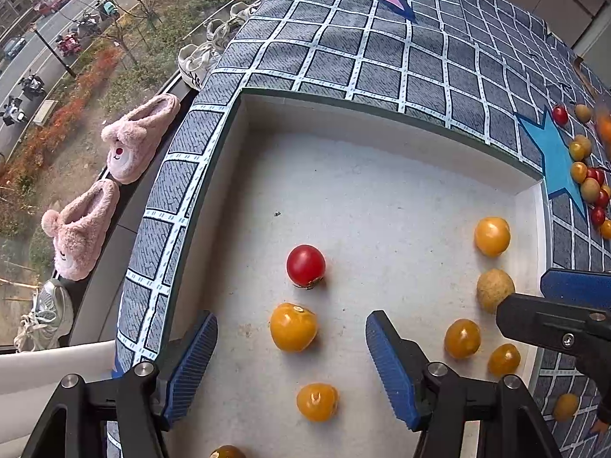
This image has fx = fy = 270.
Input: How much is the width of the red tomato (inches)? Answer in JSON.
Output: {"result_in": 0.8}
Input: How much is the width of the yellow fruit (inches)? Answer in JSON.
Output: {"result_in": 0.9}
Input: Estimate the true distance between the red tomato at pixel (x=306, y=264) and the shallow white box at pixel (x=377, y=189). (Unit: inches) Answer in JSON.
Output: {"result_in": 2.7}
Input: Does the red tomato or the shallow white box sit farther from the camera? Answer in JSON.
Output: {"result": "shallow white box"}
